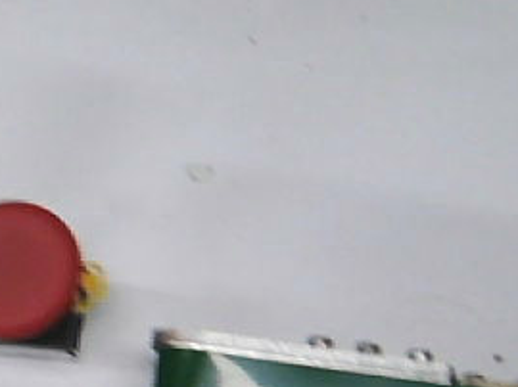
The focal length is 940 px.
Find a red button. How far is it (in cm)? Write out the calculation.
Location: (12, 257)
Edge pixels: (8, 202), (8, 338)
Size in the image = 338 - 202 = 136 px
True size ≈ 3.6 cm
Depth = focal length * true size / size in the image = 940 * 3.6 / 136 = 24.9 cm
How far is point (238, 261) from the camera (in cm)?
32.6
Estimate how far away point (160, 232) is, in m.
0.326
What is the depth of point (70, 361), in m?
0.314
